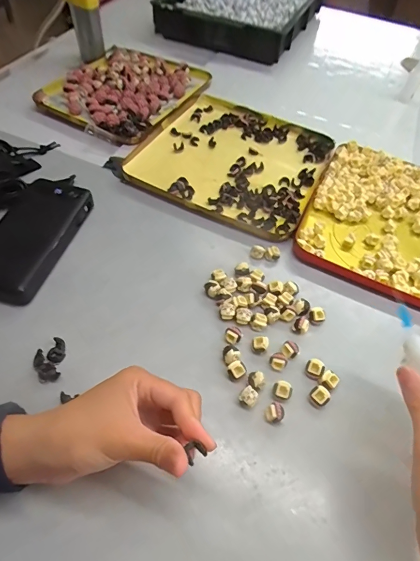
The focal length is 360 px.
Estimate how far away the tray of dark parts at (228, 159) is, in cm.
51.3
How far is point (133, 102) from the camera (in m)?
0.58
